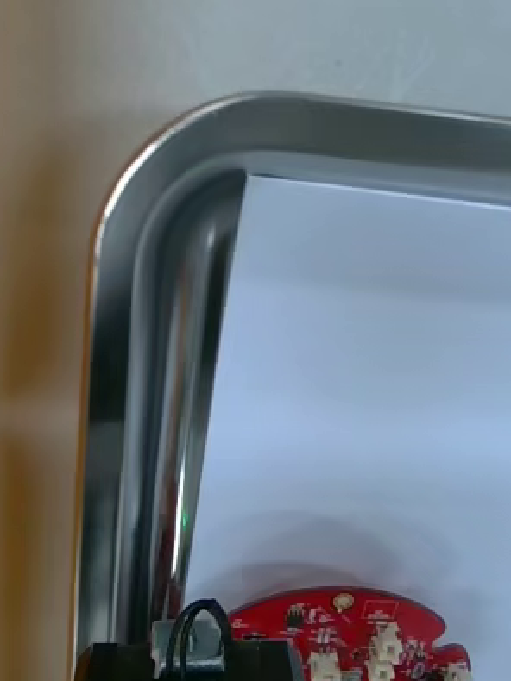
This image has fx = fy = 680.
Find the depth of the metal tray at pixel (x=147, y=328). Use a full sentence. The camera depth at the metal tray at pixel (x=147, y=328) is 15.8 cm.
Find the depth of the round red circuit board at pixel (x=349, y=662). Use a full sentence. The camera depth at the round red circuit board at pixel (x=349, y=662) is 20.5 cm.
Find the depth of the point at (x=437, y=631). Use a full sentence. The camera depth at the point at (x=437, y=631) is 20.3 cm.
